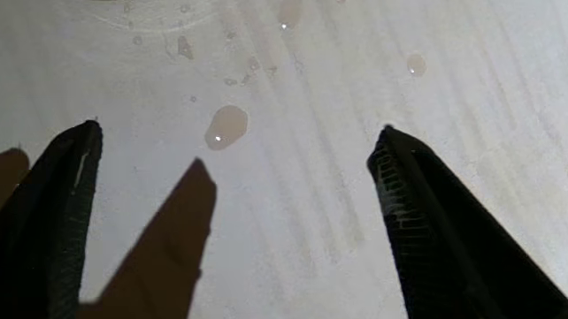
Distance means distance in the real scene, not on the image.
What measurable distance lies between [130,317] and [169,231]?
0.031 meters

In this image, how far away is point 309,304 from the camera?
213 mm

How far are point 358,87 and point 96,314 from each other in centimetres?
12.9

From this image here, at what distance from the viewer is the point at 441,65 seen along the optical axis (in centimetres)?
24.9

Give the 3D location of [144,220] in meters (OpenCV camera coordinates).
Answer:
(-0.047, 0.020, 0.187)

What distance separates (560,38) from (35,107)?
230 millimetres

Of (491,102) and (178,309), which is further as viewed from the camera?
(491,102)

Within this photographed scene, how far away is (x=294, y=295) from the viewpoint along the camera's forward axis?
21.0cm

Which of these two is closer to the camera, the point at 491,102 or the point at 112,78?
the point at 112,78

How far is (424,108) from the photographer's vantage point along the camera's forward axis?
242mm

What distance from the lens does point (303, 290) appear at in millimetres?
212

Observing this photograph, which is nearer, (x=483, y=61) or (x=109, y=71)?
(x=109, y=71)

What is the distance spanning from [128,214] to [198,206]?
2.5cm

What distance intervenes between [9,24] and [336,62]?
120 mm

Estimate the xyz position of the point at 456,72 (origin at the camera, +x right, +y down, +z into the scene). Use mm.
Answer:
(70, -36, 252)

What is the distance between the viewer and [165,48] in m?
0.197

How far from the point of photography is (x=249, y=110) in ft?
0.686

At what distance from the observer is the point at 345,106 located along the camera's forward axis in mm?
227

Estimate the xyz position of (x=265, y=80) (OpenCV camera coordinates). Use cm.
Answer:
(-0.7, -2.9, 21.3)

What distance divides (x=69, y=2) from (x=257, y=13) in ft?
0.224

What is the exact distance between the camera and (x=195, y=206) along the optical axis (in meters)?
0.196
